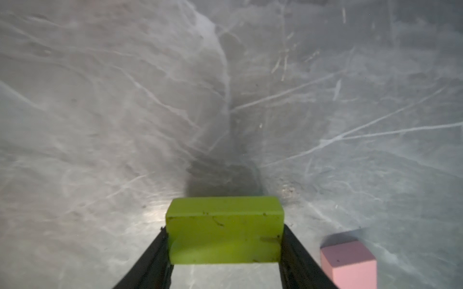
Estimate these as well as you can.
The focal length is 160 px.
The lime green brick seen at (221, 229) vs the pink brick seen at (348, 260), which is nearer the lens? The lime green brick is closer to the camera.
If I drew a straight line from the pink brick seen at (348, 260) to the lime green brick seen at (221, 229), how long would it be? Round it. Somewhere around 9 cm.
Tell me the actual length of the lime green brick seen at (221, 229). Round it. That's around 6 cm.
